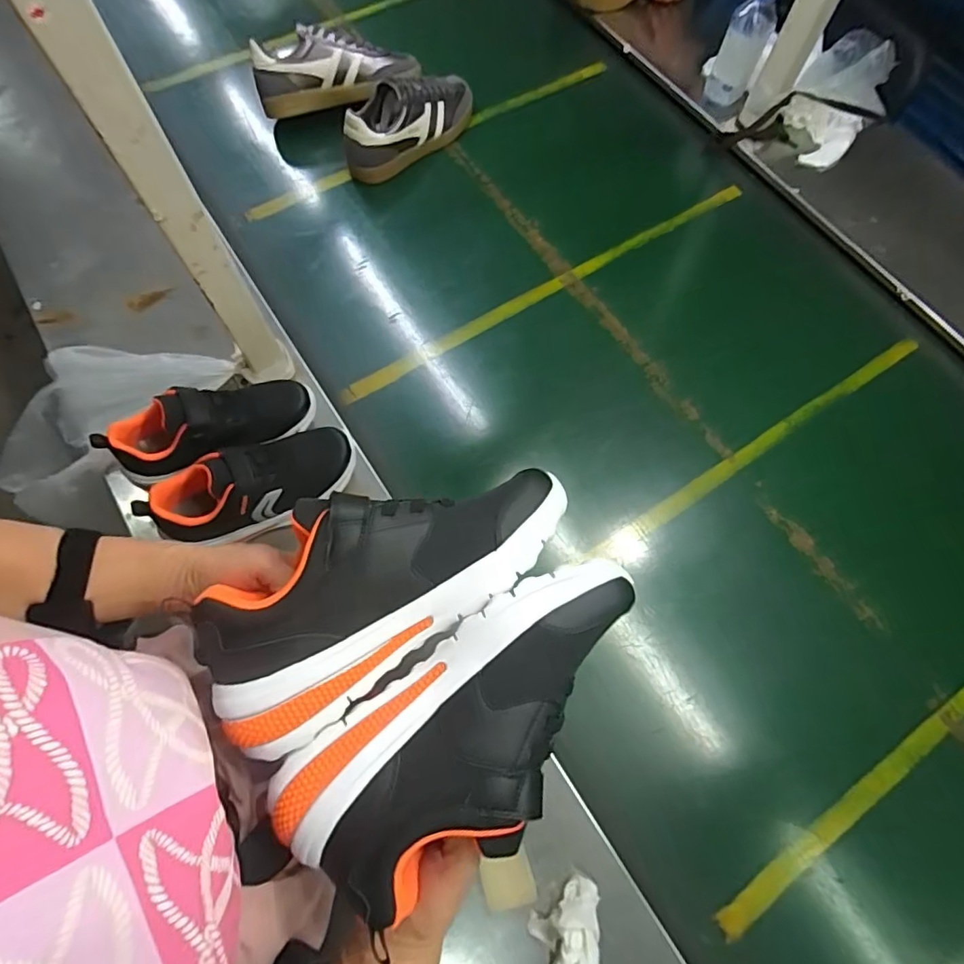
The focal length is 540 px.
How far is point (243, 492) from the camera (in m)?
0.540
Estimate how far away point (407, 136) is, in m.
0.811
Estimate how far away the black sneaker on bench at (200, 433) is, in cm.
60.4
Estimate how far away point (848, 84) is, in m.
0.840
